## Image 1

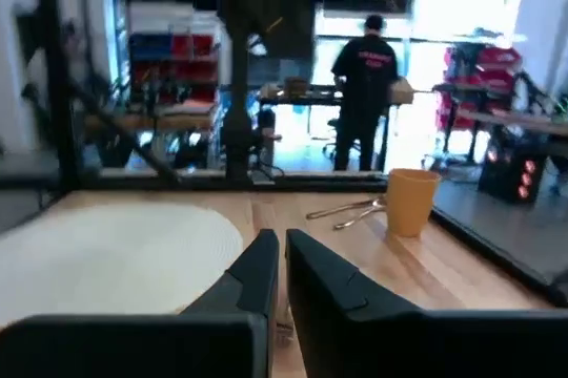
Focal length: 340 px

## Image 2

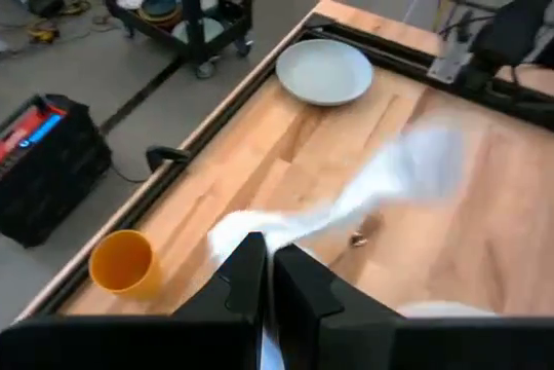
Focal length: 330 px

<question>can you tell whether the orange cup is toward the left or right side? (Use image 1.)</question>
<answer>right</answer>
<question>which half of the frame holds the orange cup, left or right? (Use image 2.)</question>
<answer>left</answer>
